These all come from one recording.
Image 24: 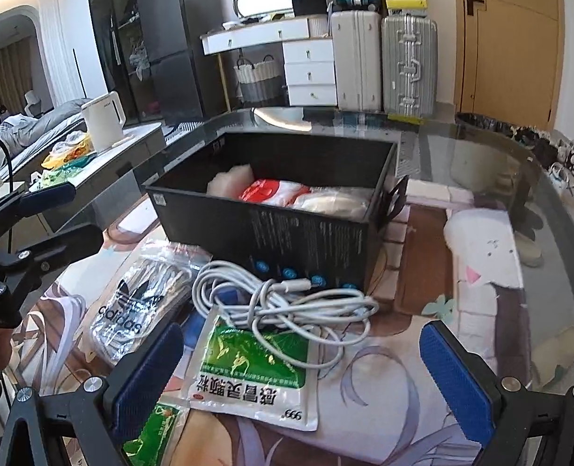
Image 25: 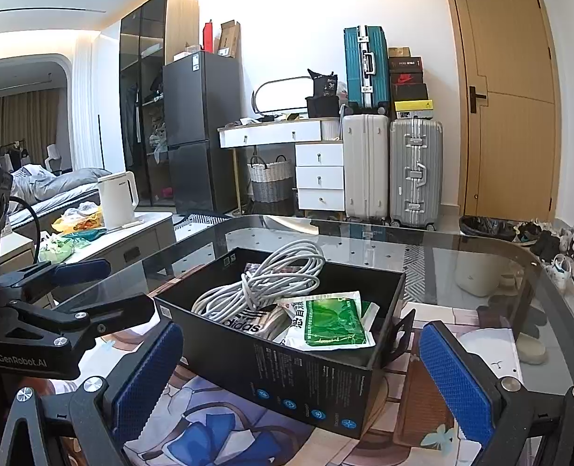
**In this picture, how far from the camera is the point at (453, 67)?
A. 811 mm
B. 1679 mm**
B

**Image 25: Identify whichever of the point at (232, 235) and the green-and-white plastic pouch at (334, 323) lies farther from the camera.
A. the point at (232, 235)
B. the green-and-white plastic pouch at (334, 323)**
A

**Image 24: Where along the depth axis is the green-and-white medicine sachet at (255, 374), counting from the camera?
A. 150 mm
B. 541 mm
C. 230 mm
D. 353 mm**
A

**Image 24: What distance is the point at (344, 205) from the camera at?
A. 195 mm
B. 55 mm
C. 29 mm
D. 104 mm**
A

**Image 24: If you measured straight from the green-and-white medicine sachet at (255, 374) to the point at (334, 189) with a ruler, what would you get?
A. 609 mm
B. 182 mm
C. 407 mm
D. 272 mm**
B

